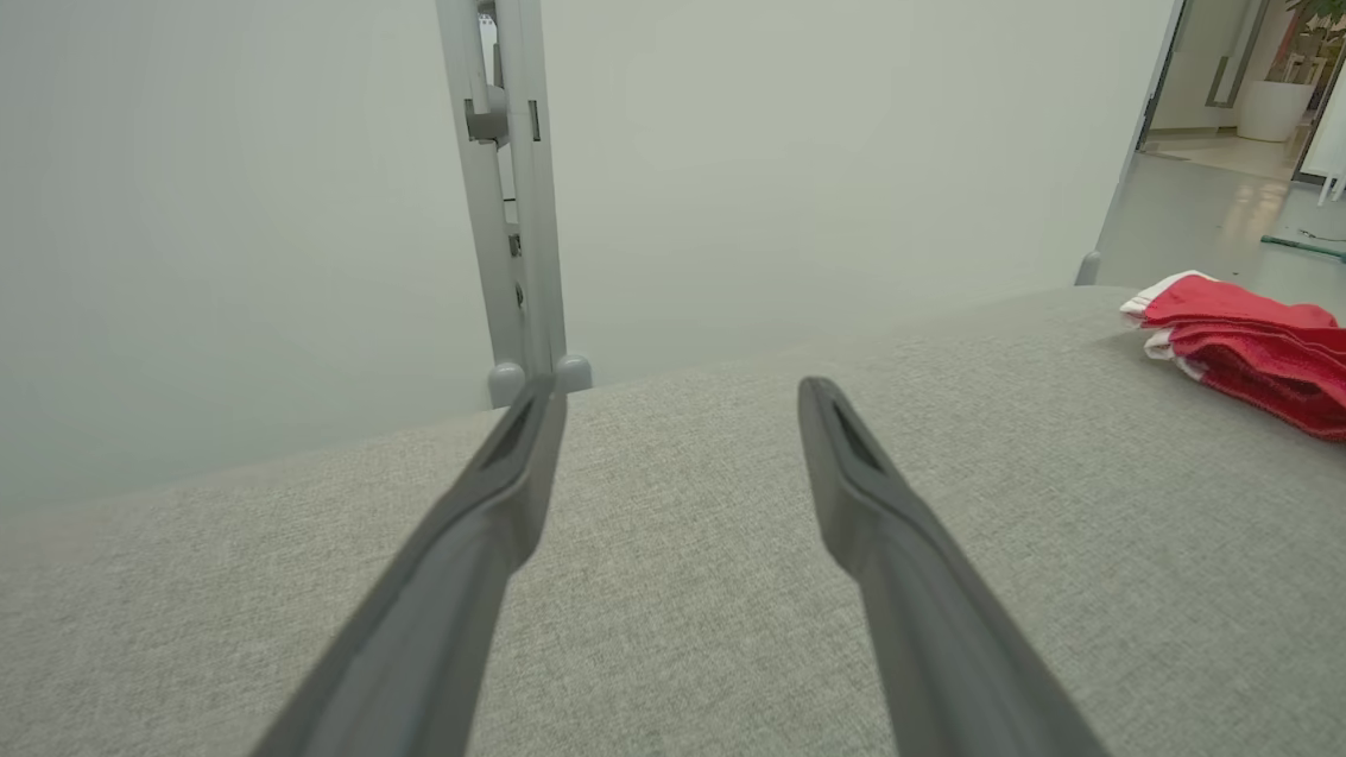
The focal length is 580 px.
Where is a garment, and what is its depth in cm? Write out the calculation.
Pixel: (1294, 366)
Edge pixels: (1264, 411), (1302, 304)
Apparent size = sqrt((1302 - 1264)^2 + (411 - 304)^2) = 114 px
Real size ≈ 6.1 cm
Depth = focal length * real size / apparent size = 580 * 6.1 / 114 = 31.0 cm
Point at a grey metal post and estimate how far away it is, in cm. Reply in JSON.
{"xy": [509, 191], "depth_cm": 55.3}
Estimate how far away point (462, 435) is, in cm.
30.0
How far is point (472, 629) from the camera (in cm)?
6.8
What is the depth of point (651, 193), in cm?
59.5
